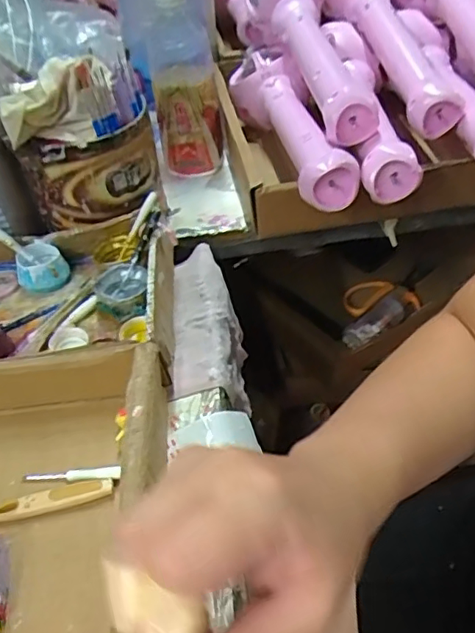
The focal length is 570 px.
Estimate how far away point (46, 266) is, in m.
0.523
